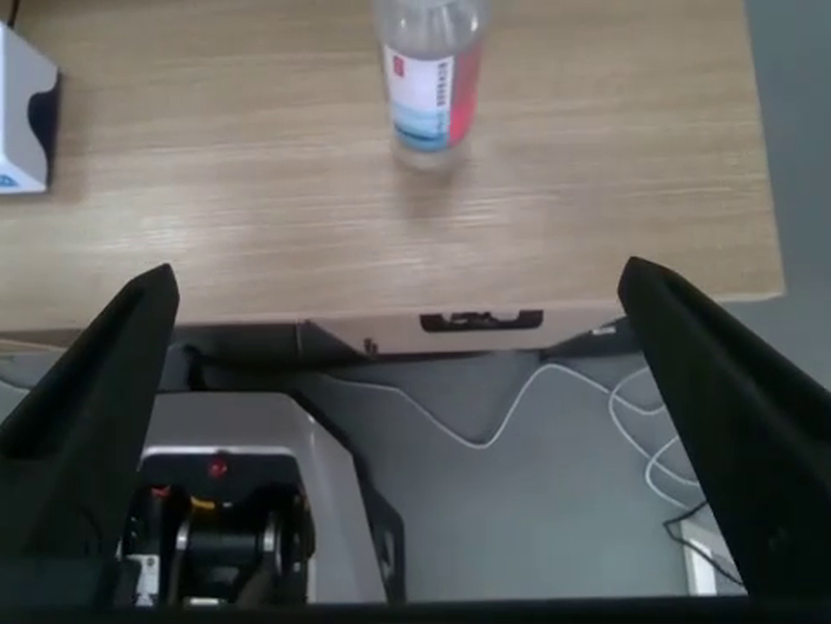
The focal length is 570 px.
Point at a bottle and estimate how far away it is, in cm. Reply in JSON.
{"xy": [431, 32], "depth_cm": 26.6}
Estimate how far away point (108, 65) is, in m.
0.47
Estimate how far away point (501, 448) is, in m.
1.09
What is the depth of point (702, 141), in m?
0.41
